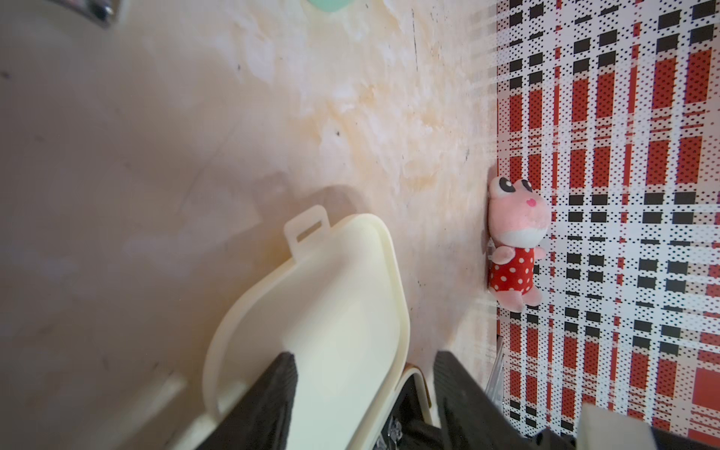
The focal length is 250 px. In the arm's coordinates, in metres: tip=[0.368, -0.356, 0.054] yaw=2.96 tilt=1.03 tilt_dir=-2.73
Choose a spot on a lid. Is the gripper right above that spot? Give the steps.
Lid: at (326, 310)
Going straight down, the gripper lands at: (303, 342)
Error right in the image ≈ 0.013 m
Error up in the image ≈ 0.011 m
Image right, in the arm's axes = (cos(yaw), sin(yaw)) = (cos(2.96), sin(2.96)) = (-0.984, 0.181)
Image up, in the arm's axes = (-sin(yaw), cos(yaw)) = (-0.181, -0.984)
Move = error right × image right + error up × image up = 0.013 × (-0.984, 0.181) + 0.011 × (-0.181, -0.984) = (-0.015, -0.008) m
New position = tip + move = (0.368, -0.356) + (-0.015, -0.008) = (0.353, -0.364) m
Length of the move = √((-0.015)² + (-0.008)²) = 0.017 m
Lined up (within 0.02 m)? 0.017 < 0.02, so yes
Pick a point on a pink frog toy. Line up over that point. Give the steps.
Pink frog toy: at (518, 211)
Going straight down, the gripper lands at: (303, 342)
Error right in the image ≈ 0.377 m
Error up in the image ≈ 0.073 m
Image right, in the arm's axes = (cos(yaw), sin(yaw)) = (cos(2.96), sin(2.96)) = (-0.984, 0.181)
Image up, in the arm's axes = (-sin(yaw), cos(yaw)) = (-0.181, -0.984)
Move = error right × image right + error up × image up = 0.377 × (-0.984, 0.181) + 0.073 × (-0.181, -0.984) = (-0.384, -0.004) m
New position = tip + move = (0.368, -0.356) + (-0.384, -0.004) = (-0.016, -0.360) m
Length of the move = √((-0.384)² + (-0.004)²) = 0.384 m
Lined up before the move (within 0.02 m)? 0.384 ≥ 0.02, so no
